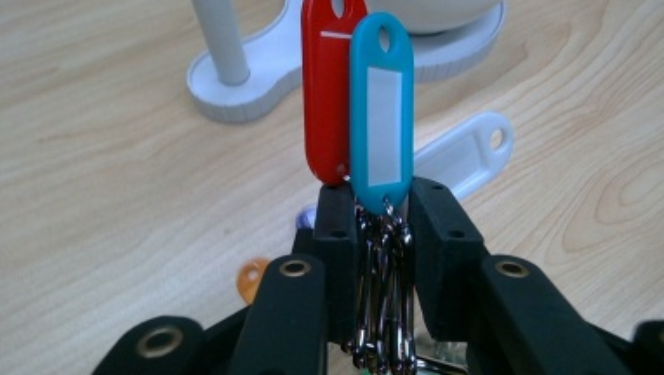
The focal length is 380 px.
(1) In this picture, how far from the camera is point (306,264), in m? Just the number.
Solution: 0.071
(2) Check: the upright post nearer than 0.36 m to camera?
Solution: yes
(3) At which pixel can you see a white tag, and how far away, in m?
Solution: (468,153), 0.124 m
(4) Which is more close to camera, point (66,28) or the red tag @ (327,84)?
Solution: red tag @ (327,84)
